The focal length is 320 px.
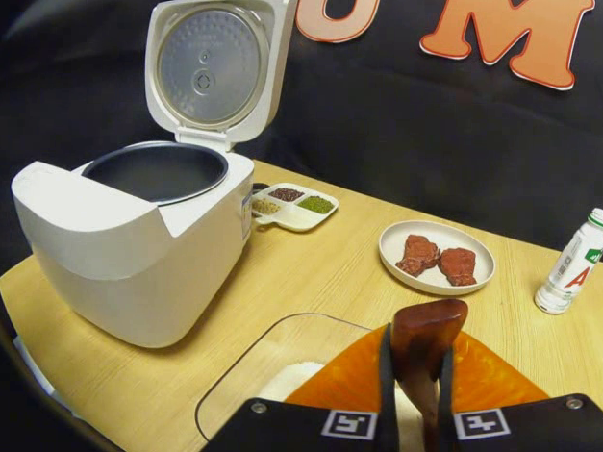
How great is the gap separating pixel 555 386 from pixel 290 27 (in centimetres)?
59.1

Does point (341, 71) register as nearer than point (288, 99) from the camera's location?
Yes

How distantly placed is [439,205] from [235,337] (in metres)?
0.593

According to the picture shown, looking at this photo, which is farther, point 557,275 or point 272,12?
point 557,275

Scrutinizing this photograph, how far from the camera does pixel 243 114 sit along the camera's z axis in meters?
0.398

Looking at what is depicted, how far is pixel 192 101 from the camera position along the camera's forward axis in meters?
0.418

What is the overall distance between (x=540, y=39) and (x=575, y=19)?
113mm

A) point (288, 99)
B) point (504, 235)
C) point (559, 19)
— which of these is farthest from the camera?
point (288, 99)

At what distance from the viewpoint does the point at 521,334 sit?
318 mm

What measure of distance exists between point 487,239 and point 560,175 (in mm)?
247

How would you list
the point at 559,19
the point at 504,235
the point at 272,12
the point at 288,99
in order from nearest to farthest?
the point at 272,12
the point at 559,19
the point at 504,235
the point at 288,99

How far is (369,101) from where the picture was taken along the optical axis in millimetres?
684

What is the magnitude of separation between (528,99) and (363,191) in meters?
0.497

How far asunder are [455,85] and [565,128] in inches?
10.78

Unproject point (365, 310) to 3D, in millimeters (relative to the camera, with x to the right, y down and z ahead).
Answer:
(78, 127, 388)

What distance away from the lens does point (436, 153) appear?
0.645 metres

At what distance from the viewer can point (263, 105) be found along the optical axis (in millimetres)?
373

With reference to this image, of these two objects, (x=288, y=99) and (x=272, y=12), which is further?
(x=288, y=99)

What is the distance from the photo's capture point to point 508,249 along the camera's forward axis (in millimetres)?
513

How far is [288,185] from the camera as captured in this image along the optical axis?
0.708 metres

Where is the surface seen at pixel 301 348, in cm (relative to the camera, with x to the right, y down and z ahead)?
(-1.0, 15.4, 32.4)

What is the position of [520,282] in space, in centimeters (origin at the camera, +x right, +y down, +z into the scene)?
(36.0, 12.2, 41.9)

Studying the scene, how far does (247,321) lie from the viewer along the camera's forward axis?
0.360m
